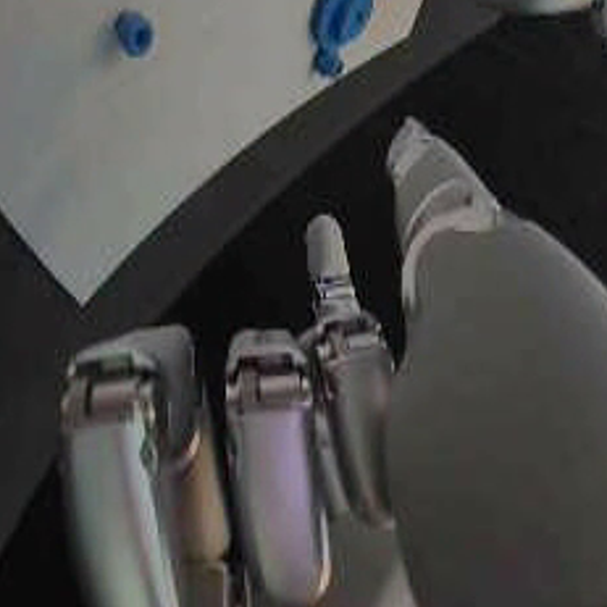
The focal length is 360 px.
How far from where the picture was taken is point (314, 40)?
25.2 cm

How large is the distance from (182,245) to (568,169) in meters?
1.178

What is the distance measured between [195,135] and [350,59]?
0.564ft

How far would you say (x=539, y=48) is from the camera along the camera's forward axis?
3.606 feet

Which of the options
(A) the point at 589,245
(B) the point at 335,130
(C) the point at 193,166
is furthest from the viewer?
(A) the point at 589,245

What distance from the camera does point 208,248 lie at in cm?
35.8

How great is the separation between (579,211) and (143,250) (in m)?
1.156

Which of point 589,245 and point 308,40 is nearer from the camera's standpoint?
point 308,40

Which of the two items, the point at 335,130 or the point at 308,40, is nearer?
the point at 308,40

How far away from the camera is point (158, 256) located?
29.6 centimetres

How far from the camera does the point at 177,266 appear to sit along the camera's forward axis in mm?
329

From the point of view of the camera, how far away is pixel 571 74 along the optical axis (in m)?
1.065

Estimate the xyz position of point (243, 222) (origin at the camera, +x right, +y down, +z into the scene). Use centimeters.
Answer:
(-6.7, -6.9, 38.5)

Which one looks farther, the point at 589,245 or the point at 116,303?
the point at 589,245

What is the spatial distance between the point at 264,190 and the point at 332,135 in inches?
4.22

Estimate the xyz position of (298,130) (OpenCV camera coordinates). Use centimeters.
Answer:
(-1.1, -14.0, 34.9)

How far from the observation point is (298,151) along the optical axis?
38.1 cm

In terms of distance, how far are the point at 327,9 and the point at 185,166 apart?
0.132m

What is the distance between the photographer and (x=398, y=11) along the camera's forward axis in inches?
12.18

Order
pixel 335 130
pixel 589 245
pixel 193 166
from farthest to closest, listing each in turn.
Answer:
pixel 589 245
pixel 335 130
pixel 193 166

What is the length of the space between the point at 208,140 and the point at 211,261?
14.0cm

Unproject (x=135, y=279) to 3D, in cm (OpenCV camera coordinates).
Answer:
(-14.0, -1.4, 28.5)

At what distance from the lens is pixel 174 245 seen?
307 millimetres
